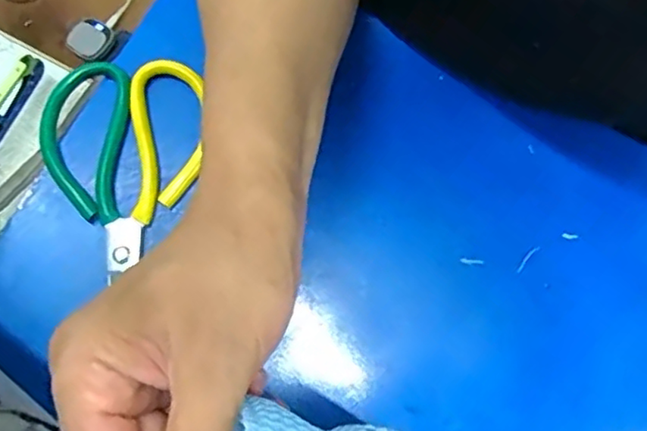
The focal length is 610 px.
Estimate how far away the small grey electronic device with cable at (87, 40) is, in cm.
84.2
